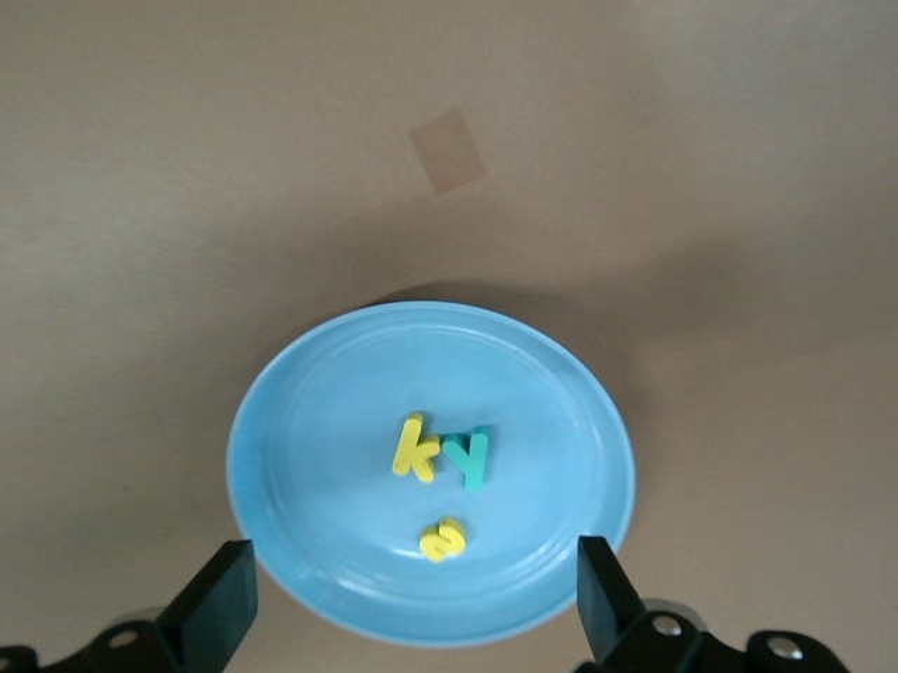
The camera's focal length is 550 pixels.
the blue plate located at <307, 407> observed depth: 265 millimetres
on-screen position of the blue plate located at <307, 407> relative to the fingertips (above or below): above
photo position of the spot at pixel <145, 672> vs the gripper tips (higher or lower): lower
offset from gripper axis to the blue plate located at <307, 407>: 61 millimetres to the left, then 22 millimetres up
